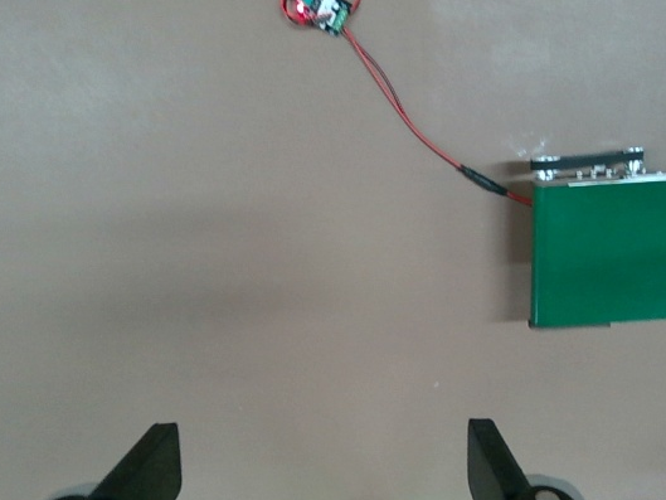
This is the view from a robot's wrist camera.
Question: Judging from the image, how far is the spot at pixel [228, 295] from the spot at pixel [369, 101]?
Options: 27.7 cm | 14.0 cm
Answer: 27.7 cm

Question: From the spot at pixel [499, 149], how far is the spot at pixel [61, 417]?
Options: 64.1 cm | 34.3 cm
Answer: 64.1 cm

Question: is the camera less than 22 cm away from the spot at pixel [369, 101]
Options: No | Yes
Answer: No

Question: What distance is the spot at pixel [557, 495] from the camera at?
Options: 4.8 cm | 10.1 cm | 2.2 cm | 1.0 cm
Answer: 10.1 cm

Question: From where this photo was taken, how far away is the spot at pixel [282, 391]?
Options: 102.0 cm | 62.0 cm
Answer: 62.0 cm

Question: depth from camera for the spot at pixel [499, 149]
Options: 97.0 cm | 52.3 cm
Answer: 52.3 cm

